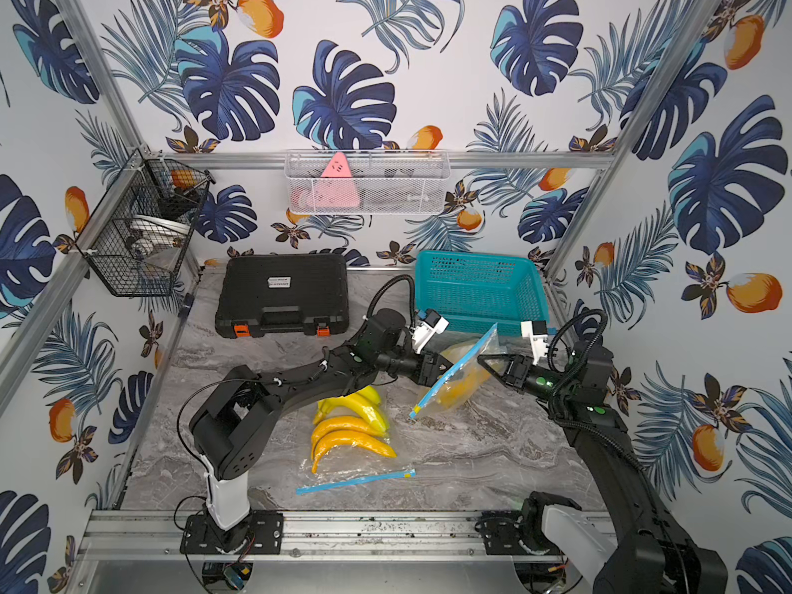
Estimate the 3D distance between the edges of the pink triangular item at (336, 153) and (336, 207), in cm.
12.8
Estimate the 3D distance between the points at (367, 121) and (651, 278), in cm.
74.9
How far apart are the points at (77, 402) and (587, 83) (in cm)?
127.2
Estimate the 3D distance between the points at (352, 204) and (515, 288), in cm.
59.2
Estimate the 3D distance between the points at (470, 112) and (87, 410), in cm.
107.0
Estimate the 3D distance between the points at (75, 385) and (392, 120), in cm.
89.4
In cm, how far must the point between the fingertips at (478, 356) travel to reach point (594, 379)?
21.2
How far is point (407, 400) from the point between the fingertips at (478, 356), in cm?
25.5
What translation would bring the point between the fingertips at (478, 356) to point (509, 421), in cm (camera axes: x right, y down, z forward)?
12.3, 17.8, 14.3
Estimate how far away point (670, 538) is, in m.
0.42
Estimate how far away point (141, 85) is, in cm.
82.7
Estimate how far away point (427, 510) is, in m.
0.79
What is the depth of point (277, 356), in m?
1.04
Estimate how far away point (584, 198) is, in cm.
105.4
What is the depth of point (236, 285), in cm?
109.8
